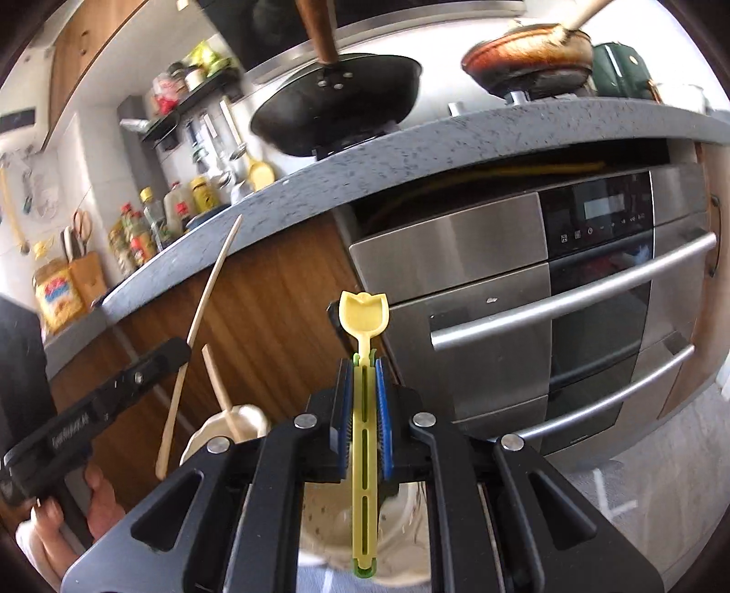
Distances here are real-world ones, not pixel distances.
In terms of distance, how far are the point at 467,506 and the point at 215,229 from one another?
0.950 feet

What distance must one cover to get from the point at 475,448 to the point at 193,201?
3.171ft

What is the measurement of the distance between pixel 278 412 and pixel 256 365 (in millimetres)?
96

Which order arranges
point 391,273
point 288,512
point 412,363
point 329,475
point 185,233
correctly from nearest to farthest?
1. point 288,512
2. point 329,475
3. point 391,273
4. point 412,363
5. point 185,233

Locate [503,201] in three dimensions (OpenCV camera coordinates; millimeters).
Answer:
(135, -94, 233)

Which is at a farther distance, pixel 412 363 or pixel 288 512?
pixel 412 363

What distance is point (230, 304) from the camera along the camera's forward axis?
32.1cm

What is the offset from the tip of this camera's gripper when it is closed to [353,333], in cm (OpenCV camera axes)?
(-0.5, -1.9, 0.9)

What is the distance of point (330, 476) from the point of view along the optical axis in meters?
0.07

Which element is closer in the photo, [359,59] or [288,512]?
[288,512]

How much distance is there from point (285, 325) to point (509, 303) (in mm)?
258

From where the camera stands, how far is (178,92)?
559mm

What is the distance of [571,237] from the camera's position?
0.774 feet

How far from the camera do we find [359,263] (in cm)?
28.0

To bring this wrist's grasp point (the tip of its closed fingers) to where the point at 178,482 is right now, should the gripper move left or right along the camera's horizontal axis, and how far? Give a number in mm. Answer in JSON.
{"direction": "left", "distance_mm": 47}

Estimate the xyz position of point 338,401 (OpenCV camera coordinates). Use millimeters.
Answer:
(-8, 34, 89)

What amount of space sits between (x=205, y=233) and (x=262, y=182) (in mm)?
604

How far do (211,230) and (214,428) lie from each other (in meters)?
0.19

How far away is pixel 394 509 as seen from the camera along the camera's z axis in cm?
11.9

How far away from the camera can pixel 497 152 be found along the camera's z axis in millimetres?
189

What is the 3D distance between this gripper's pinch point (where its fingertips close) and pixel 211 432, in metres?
0.15

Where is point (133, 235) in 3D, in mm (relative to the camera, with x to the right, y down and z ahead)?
(-673, -188, 610)

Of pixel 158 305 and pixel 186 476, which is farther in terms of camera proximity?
pixel 158 305

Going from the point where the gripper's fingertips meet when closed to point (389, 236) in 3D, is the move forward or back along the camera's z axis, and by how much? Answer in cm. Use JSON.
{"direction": "forward", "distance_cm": 13.5}

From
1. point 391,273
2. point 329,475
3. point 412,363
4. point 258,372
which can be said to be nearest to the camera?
point 329,475

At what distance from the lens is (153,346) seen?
38.7 centimetres

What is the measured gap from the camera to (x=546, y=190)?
221 millimetres
